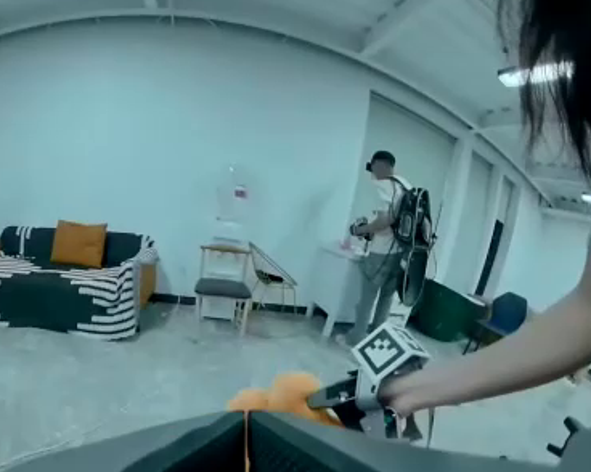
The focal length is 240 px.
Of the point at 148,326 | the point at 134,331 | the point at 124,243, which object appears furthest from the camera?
the point at 124,243

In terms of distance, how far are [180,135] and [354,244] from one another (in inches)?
75.68

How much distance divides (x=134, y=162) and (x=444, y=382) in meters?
2.333

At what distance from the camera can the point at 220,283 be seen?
66.98 inches

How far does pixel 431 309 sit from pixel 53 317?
3687 millimetres

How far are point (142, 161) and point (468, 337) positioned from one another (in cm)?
398.3

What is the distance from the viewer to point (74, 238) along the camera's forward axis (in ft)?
4.934

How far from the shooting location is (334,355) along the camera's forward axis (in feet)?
5.821

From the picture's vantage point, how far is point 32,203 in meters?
1.456

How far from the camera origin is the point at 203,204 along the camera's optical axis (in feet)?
6.670

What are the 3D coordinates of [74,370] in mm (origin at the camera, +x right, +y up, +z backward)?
(-1203, -692, -837)

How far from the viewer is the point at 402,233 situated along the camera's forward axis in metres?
1.724

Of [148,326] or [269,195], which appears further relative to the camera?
[269,195]

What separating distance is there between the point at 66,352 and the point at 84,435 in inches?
27.41

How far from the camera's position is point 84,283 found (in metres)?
1.200

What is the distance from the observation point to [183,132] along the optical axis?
1925 millimetres

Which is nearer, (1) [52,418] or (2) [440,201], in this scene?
(1) [52,418]

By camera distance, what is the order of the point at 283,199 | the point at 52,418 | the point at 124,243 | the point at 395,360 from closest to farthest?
the point at 395,360 → the point at 52,418 → the point at 124,243 → the point at 283,199

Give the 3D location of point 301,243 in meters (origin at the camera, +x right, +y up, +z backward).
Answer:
(0.056, -0.067, -2.362)

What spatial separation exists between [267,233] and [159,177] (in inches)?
42.39

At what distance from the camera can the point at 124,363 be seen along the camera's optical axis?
1.044m

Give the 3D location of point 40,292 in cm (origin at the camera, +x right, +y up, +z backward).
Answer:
(-171.3, -29.4, -105.6)

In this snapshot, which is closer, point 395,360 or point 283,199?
point 395,360
